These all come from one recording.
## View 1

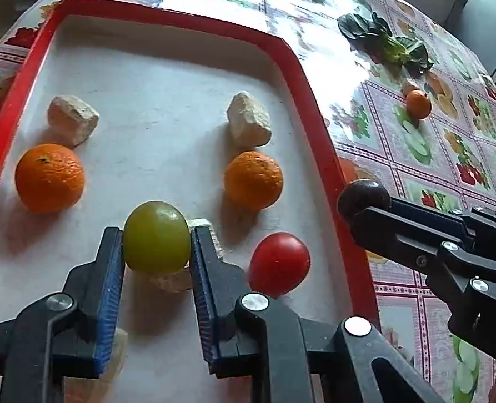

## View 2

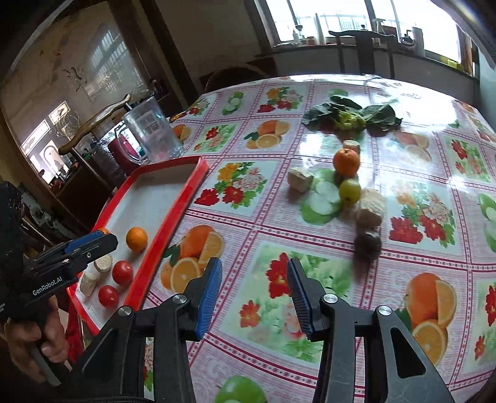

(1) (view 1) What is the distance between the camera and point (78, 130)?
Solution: I'd estimate 17.1 centimeters.
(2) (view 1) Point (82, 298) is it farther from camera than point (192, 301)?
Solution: Nope
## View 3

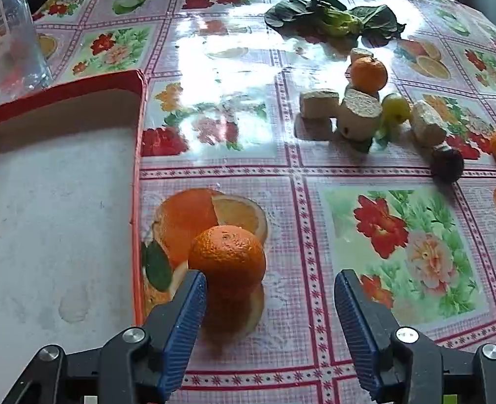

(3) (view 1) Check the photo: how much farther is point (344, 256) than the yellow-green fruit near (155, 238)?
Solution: Approximately 9.7 centimeters.
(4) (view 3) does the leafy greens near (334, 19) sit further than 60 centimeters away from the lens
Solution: Nope
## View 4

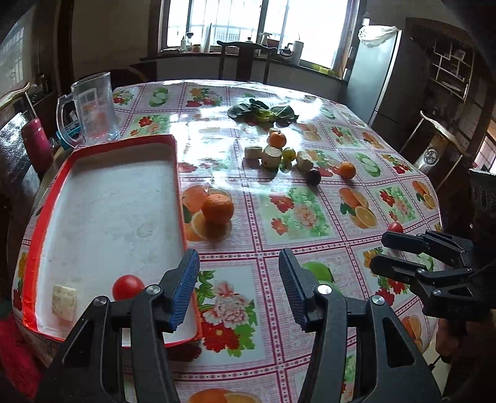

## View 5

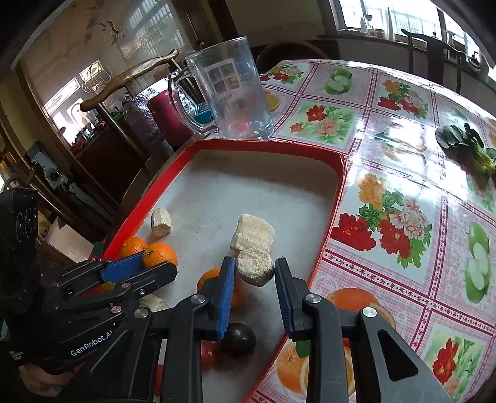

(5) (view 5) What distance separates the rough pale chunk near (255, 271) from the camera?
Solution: 11.5 centimeters, roughly.
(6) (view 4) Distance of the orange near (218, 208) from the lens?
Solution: Close to 20.6 centimeters.
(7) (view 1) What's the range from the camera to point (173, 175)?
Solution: Maybe 20.1 centimeters.
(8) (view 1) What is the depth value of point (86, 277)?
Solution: Somewhere near 8.8 centimeters.
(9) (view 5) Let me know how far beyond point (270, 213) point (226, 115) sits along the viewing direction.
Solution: by 5.0 centimeters
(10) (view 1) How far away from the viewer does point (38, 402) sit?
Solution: About 4.7 centimeters.
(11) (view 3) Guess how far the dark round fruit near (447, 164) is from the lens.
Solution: Somewhere near 18.0 centimeters.
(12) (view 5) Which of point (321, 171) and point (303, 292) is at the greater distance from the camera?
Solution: Point (321, 171) is the more distant one.
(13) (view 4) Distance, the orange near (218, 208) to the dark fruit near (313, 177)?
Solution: Best guess: 17.0 centimeters.
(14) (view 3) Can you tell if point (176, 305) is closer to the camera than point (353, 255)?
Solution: Yep
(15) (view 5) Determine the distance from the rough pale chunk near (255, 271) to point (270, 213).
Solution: I get 7.3 centimeters.
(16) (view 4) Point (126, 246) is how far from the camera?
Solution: 18.3 centimeters.
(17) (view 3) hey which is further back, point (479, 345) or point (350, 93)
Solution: point (350, 93)
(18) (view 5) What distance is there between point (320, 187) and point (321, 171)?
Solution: Around 1.7 centimeters, point to point.
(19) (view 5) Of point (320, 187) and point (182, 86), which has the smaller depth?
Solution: Closer: point (320, 187)
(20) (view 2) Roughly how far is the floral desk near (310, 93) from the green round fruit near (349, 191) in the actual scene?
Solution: The distance is about 28.7 centimeters.
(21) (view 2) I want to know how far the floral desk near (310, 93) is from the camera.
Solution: I'd say 33.7 centimeters.
